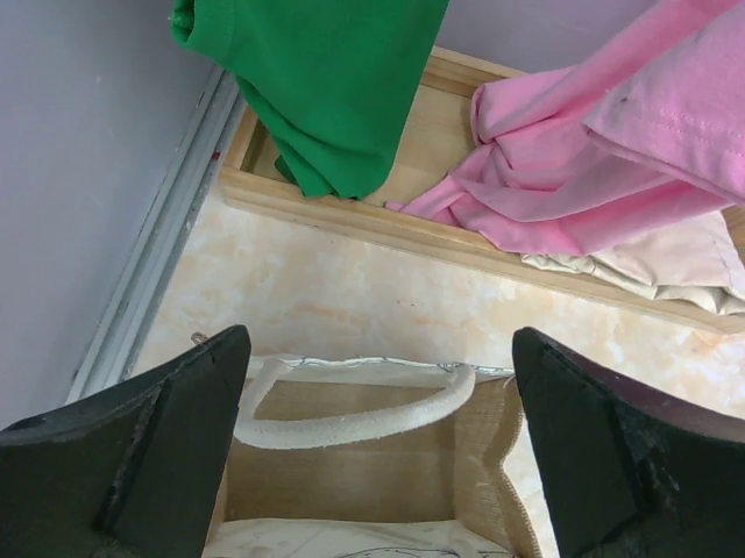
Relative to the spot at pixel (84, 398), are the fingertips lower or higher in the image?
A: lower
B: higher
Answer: B
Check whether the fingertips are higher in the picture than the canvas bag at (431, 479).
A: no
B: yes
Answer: B
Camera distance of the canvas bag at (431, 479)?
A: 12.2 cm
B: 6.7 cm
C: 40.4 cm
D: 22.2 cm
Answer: C
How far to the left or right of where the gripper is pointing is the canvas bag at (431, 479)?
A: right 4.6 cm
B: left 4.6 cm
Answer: A
